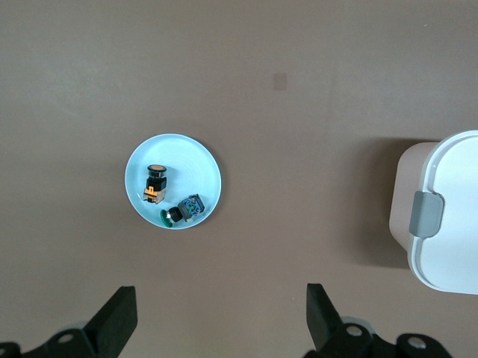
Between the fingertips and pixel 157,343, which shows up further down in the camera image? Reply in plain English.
In the camera image, pixel 157,343 appears further down.
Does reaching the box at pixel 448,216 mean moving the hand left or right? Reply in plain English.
I'd say right.
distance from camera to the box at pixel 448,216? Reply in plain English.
I'd estimate 16.0 in.
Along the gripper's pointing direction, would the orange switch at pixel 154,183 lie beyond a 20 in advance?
no
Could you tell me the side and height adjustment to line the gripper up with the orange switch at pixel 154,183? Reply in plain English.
5.9 in left and 1.1 in up in the gripper's frame.
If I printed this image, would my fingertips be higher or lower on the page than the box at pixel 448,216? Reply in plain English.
The fingertips are lower in the image.
